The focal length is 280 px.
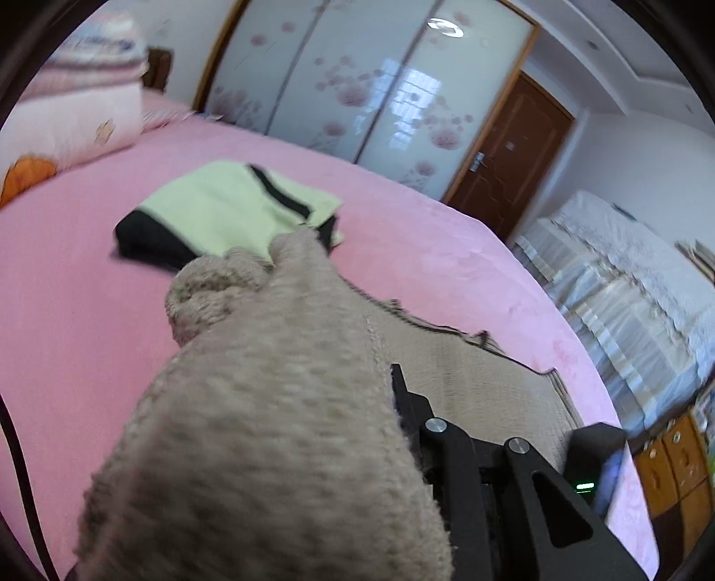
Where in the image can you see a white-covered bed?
(626, 277)

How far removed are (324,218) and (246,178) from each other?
0.158 m

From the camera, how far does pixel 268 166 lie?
2.298 feet

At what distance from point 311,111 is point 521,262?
175.2cm

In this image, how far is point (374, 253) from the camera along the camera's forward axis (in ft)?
1.573

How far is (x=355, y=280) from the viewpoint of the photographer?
1.249 feet

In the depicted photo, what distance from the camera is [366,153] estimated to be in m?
1.701

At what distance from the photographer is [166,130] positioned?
69.6 cm

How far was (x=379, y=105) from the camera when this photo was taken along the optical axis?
1484 mm

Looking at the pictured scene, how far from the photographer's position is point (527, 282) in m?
0.806

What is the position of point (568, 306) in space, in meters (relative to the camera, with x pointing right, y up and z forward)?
(1.072, -0.015, 1.083)

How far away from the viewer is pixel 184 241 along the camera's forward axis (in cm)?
24.3

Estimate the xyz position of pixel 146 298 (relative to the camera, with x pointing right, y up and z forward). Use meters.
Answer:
(-0.204, 0.005, 0.211)

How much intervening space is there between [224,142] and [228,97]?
1.222m

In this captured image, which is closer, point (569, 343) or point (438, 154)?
point (569, 343)

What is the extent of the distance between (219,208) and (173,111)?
1063mm

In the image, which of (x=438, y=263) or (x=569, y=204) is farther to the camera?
(x=569, y=204)
